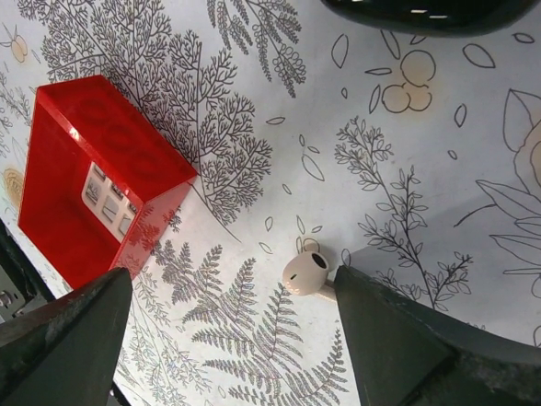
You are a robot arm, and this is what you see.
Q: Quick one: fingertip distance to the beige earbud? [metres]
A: 0.027 m
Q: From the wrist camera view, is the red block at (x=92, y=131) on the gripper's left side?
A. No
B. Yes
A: B
